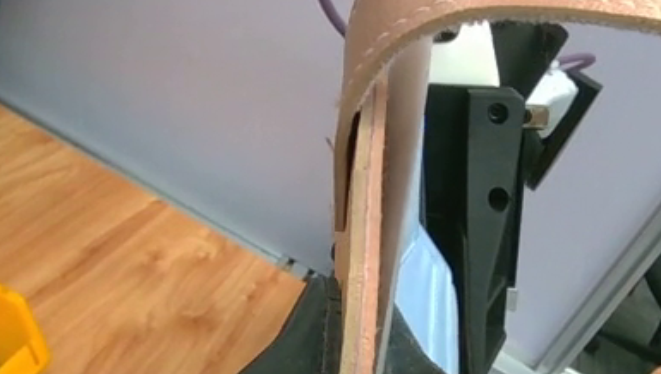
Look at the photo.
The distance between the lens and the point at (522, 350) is 0.987 m.
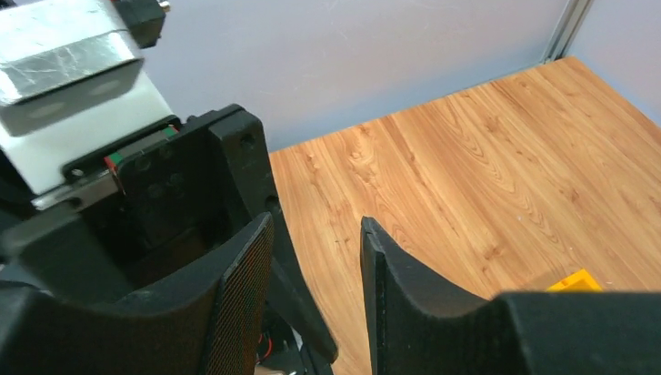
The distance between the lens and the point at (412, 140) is 0.715 m.
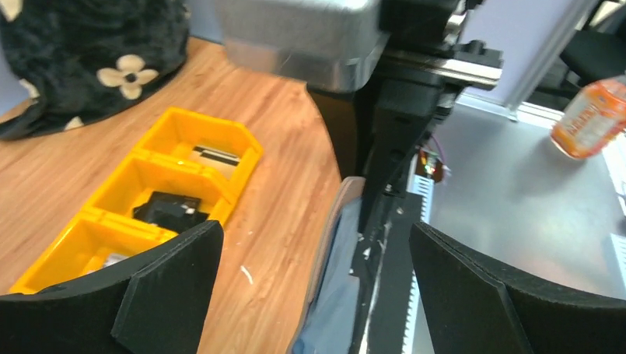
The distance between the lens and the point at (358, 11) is 0.071 m.
